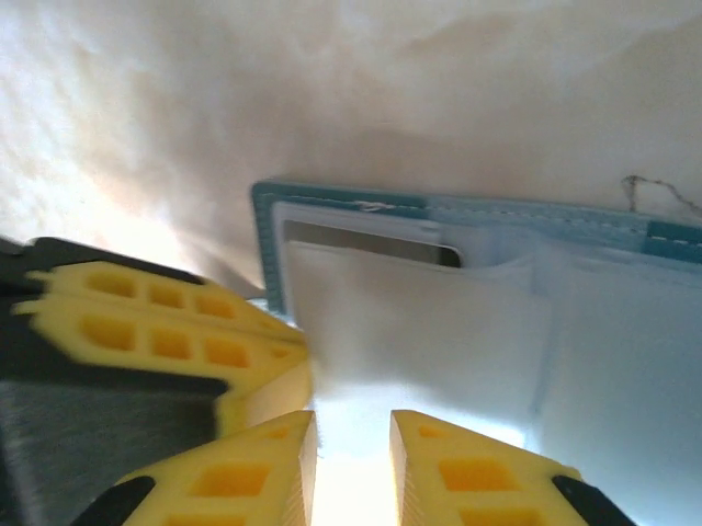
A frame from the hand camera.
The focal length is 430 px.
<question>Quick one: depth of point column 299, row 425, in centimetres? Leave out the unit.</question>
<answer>8.1</answer>
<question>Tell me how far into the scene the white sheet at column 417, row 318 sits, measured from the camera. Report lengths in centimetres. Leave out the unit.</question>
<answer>10.9</answer>
